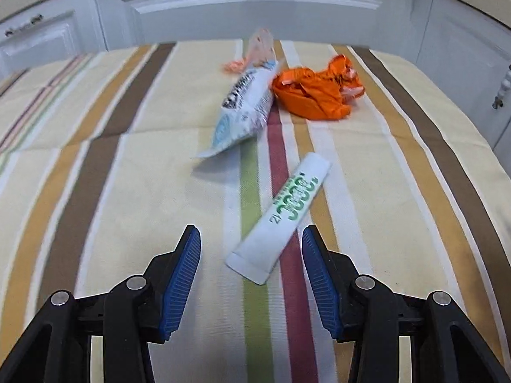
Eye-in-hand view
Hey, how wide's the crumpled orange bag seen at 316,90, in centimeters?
4.4 centimeters.
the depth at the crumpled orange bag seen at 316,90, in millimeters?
203 millimeters.
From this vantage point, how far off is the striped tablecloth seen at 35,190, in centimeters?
16.3 centimeters.
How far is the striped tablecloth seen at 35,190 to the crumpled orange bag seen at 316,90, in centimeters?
24.3 centimeters.
